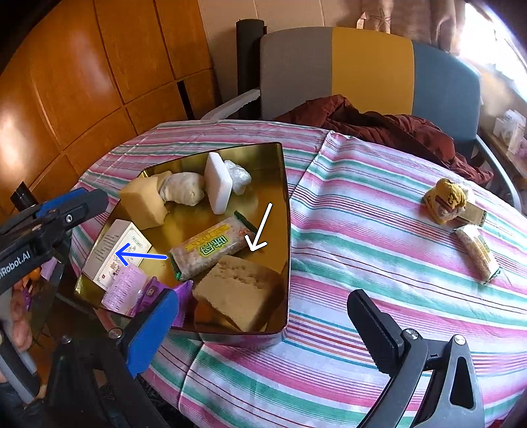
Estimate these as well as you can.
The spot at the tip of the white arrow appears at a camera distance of 243 mm.
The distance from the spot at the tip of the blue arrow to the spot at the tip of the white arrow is 176 mm.
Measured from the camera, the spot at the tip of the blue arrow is 208 mm away.
